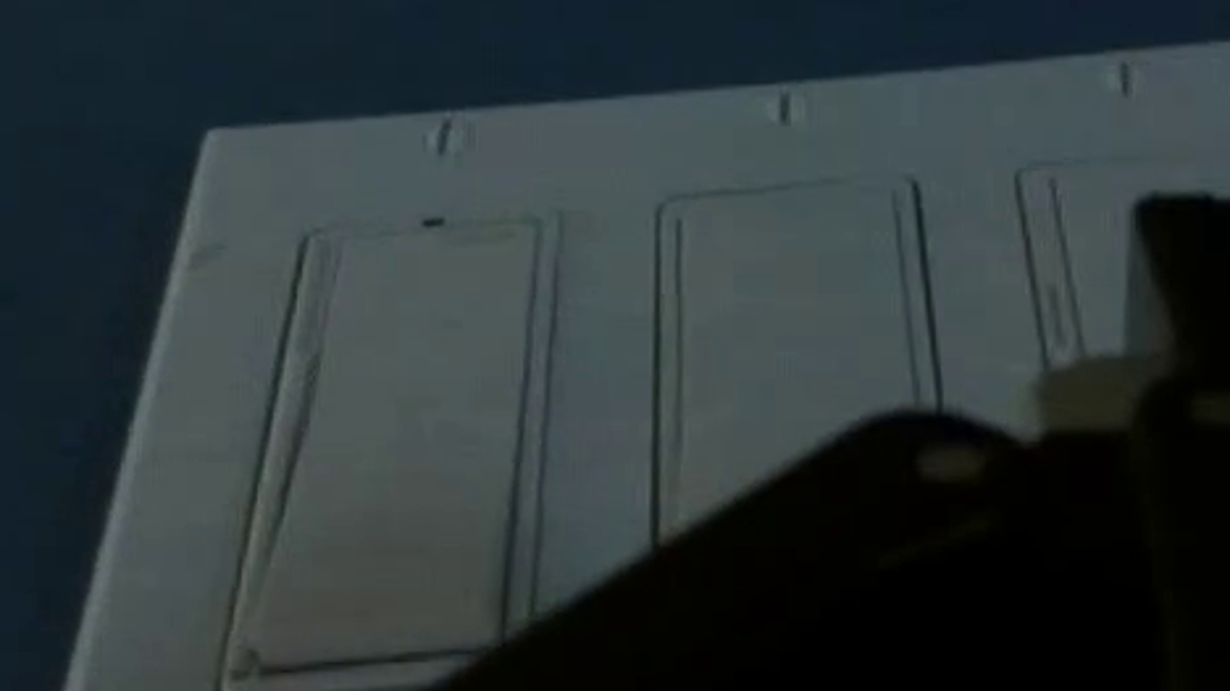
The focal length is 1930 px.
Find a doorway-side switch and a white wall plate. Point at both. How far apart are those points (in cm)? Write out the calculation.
Doorway-side switch: at (795, 266), depth ≈ 24.1 cm
White wall plate: at (537, 311), depth ≈ 23.8 cm
Difference in the image plane ≈ 3.2 cm
Depth difference = 24.1 - 23.8 = 0.3 cm
Straight-line distance = sqrt(difference in the image plane^2 + depth difference^2) = sqrt(3.2^2 + 0.3^2) = 3.2 cm
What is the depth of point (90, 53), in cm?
28.6
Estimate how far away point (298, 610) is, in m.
0.21
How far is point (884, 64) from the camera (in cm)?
27.0
